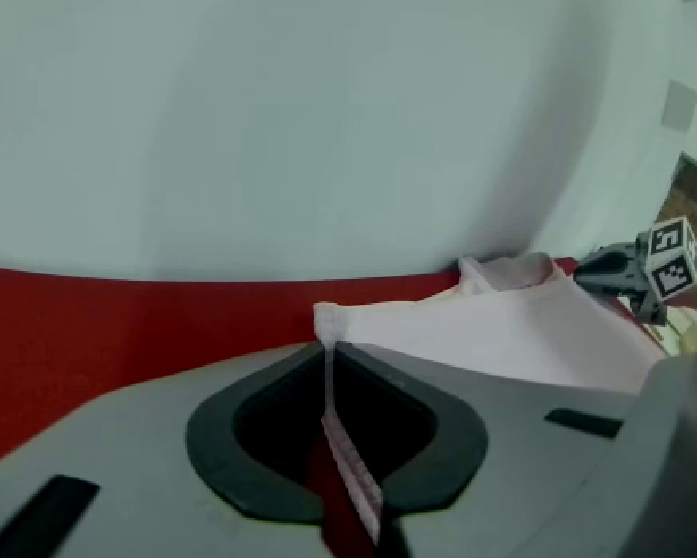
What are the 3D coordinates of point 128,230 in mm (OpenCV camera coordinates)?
(-120, -21, 99)

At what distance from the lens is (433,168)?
0.519 ft

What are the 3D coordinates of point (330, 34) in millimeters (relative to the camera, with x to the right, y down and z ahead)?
(-6, -112, 76)

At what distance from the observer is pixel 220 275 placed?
0.475 ft

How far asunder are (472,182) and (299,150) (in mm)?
155

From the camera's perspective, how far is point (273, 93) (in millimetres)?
87

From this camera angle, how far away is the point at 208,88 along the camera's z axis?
7.3 cm

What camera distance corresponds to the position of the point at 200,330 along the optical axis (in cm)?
11.7

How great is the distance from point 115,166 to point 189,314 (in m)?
0.09

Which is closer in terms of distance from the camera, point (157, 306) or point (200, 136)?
point (200, 136)

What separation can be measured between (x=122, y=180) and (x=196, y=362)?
0.10 meters

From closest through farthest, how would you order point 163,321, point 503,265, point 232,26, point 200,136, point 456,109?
point 232,26, point 200,136, point 163,321, point 456,109, point 503,265

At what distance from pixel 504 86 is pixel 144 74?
23.2 cm

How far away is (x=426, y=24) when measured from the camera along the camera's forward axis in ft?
0.28

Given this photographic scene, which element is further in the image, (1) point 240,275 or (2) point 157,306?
(1) point 240,275

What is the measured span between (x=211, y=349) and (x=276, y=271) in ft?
0.22

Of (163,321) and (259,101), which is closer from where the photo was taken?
(259,101)

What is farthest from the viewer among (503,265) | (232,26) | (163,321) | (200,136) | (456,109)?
(503,265)

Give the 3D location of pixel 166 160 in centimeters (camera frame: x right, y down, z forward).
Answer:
(-8.7, -5.3, 8.6)

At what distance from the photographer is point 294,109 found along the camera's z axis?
0.315ft

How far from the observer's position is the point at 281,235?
0.475 ft

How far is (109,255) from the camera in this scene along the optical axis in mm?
102

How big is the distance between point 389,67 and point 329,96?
0.04m
